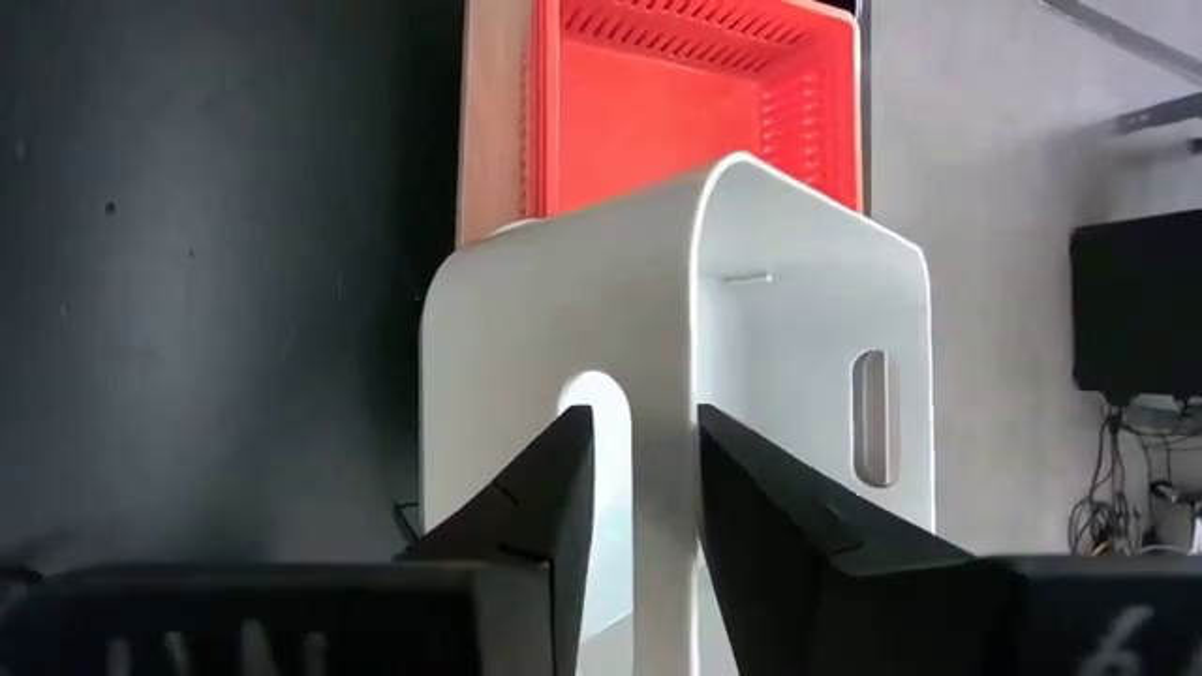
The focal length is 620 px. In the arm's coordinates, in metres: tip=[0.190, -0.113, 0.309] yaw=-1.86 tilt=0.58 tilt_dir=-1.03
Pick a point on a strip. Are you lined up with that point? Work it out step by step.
Strip: pixel (648, 442)
Where the gripper would land: (655, 443)
Gap right in the picture ≈ -0.003 m
Gap up in the picture ≈ 0.001 m
Picture right, in the arm's axes = (cos(yaw), sin(yaw)) = (cos(-1.86), sin(-1.86)) = (-0.285, -0.958)
Picture up, in the arm's axes = (-sin(yaw), cos(yaw)) = (0.958, -0.285)
Move = gap right · picture right + gap up · picture up = -0.003 · (-0.285, -0.958) + 0.001 · (0.958, -0.285) = (0.002, 0.003) m
Target = tip + move = (0.190, -0.113) + (0.002, 0.003) = (0.192, -0.110) m
Distance to move = √(0.002² + 0.003²) = 0.004 m
Lined up (within 0.02 m)? 0.004 < 0.02, so yes
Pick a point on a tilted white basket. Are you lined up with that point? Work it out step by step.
Tilted white basket: pixel (789, 320)
Where the gripper would land: (655, 443)
Gap right in the picture ≈ 0.104 m
Gap up in the picture ≈ 0.033 m
Picture right, in the arm's axes = (cos(yaw), sin(yaw)) = (cos(-1.86), sin(-1.86)) = (-0.285, -0.958)
Picture up, in the arm's axes = (-sin(yaw), cos(yaw)) = (0.958, -0.285)
Move = gap right · picture right + gap up · picture up = 0.104 · (-0.285, -0.958) + 0.033 · (0.958, -0.285) = (0.002, -0.109) m
Target = tip + move = (0.190, -0.113) + (0.002, -0.109) = (0.192, -0.222) m
Distance to move = √(0.002² + (-0.109)²) = 0.109 m
Lined up (within 0.02 m)? 0.109 ≥ 0.02, so no
